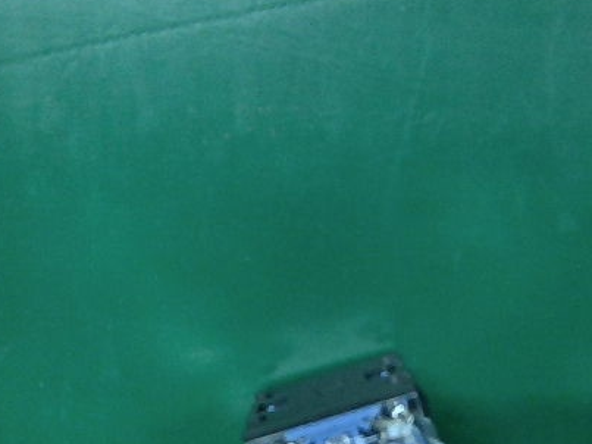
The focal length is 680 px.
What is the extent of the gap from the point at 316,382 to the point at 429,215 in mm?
42

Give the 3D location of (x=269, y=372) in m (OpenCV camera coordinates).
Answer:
(-0.006, 0.032, 0.143)

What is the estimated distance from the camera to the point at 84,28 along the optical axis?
13.6 cm

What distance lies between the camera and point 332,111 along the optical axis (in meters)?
0.136

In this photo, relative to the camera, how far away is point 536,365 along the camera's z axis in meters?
0.140

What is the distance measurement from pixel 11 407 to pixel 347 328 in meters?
0.075

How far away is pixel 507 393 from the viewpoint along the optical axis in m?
0.141

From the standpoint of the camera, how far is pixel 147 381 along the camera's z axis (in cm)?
14.4

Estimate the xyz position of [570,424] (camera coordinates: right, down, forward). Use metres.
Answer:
(0.059, 0.043, 0.141)

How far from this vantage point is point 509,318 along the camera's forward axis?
139 millimetres

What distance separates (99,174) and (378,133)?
5.7cm

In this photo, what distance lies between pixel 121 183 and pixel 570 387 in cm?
10.3

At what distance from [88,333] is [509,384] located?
0.090 metres

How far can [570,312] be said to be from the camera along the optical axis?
0.138 m

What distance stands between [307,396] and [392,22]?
0.076 metres

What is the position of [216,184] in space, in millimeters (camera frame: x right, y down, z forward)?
(-16, -7, 138)

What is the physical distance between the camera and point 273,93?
0.446ft

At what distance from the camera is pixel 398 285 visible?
0.457ft
